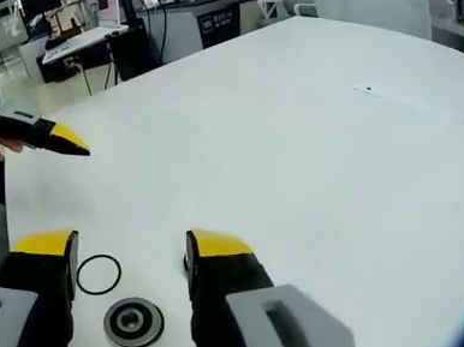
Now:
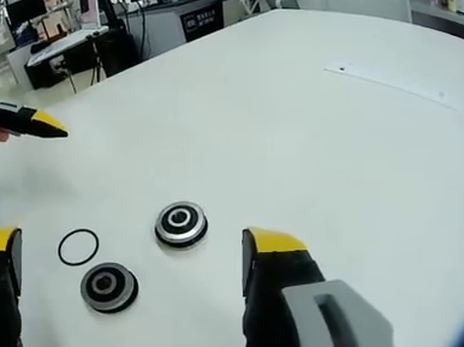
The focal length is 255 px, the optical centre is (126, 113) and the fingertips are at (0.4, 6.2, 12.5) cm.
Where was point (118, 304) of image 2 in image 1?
[143, 342]
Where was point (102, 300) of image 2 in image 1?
[128, 338]
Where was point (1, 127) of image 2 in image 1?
[16, 139]
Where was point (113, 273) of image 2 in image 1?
[140, 309]
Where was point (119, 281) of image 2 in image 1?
[146, 319]
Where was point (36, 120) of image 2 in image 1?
[55, 135]
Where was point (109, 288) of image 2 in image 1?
[136, 326]
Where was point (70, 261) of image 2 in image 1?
[90, 289]
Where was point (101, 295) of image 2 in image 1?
[126, 333]
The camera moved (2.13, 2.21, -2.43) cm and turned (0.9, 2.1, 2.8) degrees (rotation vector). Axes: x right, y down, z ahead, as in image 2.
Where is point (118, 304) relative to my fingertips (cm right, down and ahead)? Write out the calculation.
In image 1: (143, 342)
Lens distortion: too large to triangulate
Depth: about 14.1 cm
Right of the camera: about -0.6 cm
Down from the camera: about 13.4 cm
Offset = (right, down, depth) - fingertips = (-0.6, 13.4, 14.1) - (0.4, 6.2, 12.5) = (-1.0, 7.2, 1.6) cm
Between the fingers? no
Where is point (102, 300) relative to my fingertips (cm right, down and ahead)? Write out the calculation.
In image 1: (128, 338)
Lens distortion: too large to triangulate
Depth: about 14.4 cm
Right of the camera: about -1.7 cm
Down from the camera: about 13.3 cm
Offset = (right, down, depth) - fingertips = (-1.7, 13.3, 14.4) - (0.4, 6.2, 12.5) = (-2.1, 7.1, 1.9) cm
Between the fingers? no
